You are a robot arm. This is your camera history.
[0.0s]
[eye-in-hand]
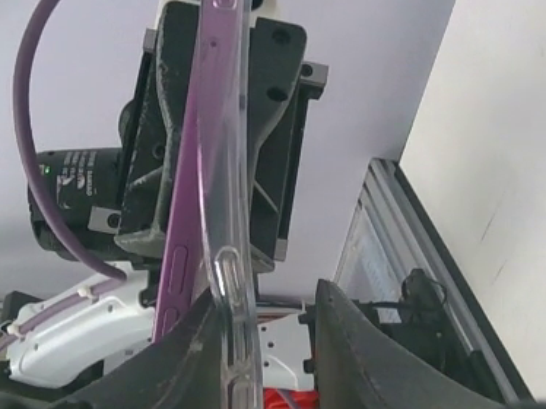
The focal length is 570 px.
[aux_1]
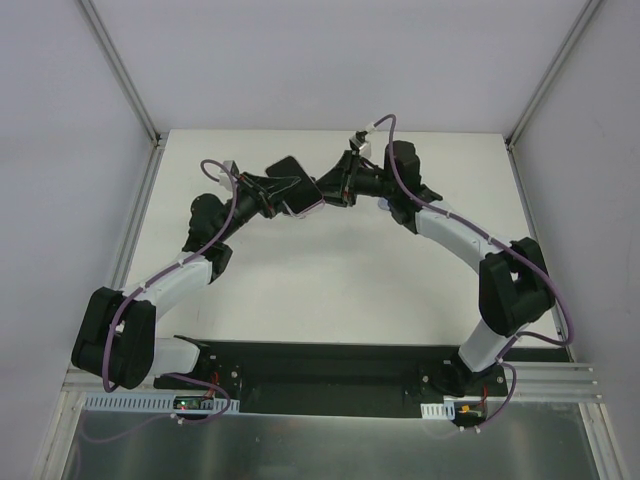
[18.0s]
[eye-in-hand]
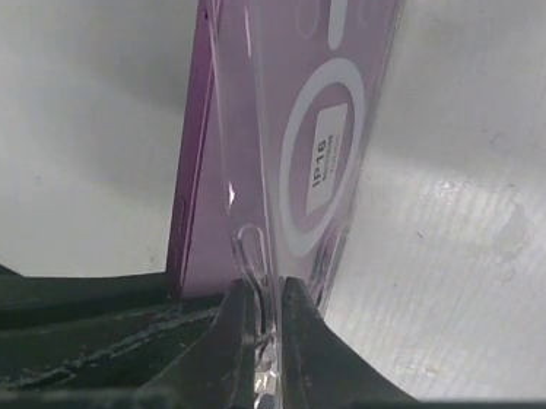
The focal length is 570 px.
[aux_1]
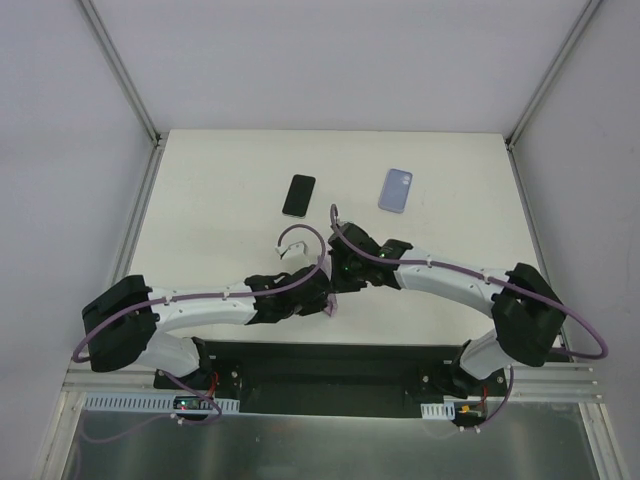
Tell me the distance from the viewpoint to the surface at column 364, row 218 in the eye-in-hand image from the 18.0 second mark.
roughly 204 millimeters
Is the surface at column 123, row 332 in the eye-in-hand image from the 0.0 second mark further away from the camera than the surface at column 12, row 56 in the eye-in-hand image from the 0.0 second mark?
no
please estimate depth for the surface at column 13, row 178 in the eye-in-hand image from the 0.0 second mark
roughly 745 millimeters
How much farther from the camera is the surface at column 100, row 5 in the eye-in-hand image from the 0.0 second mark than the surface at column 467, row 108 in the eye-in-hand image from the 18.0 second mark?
455 millimeters
